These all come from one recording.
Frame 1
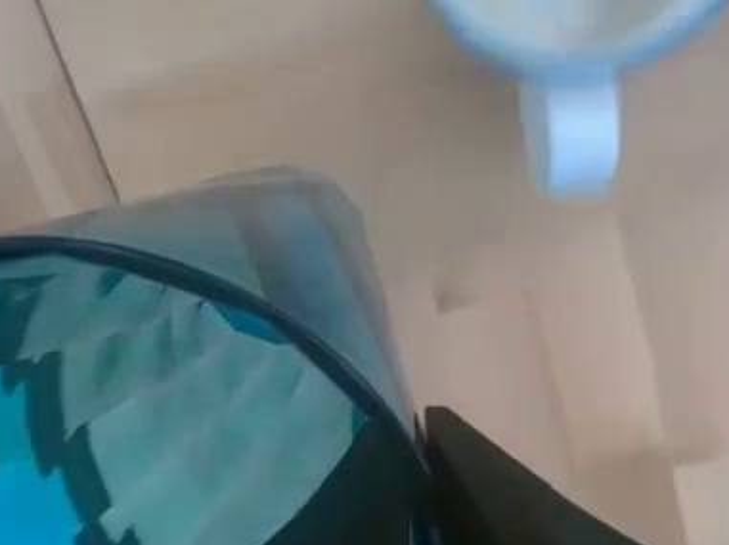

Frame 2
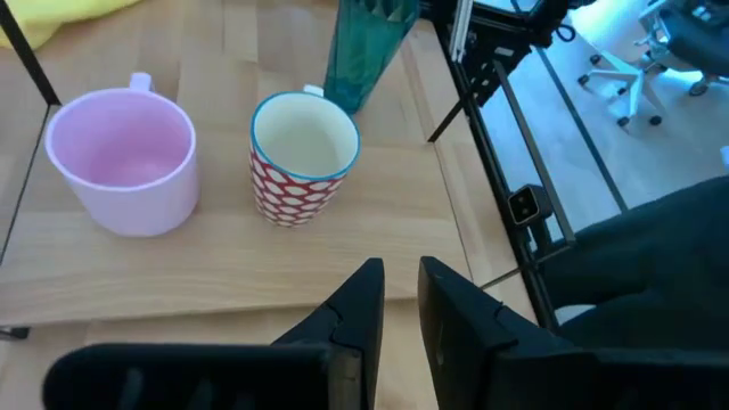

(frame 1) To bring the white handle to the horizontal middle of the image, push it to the left.
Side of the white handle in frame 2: left.
